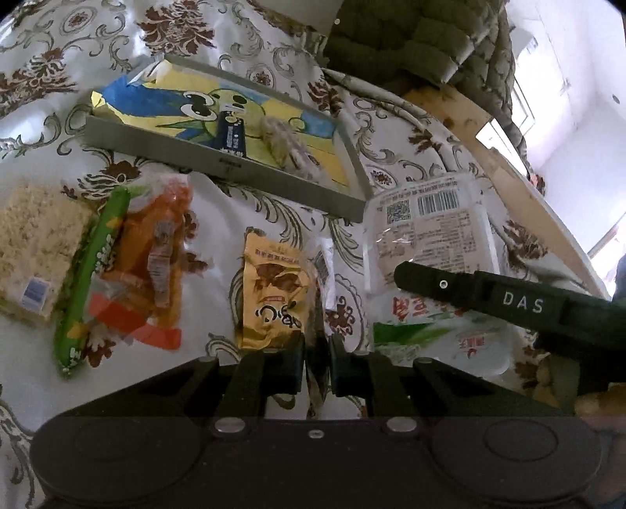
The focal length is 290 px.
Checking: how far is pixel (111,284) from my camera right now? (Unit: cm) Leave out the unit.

14.1

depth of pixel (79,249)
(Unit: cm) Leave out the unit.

14.4

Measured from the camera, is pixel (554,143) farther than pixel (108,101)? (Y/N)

Y

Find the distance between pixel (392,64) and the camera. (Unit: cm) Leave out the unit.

58.3

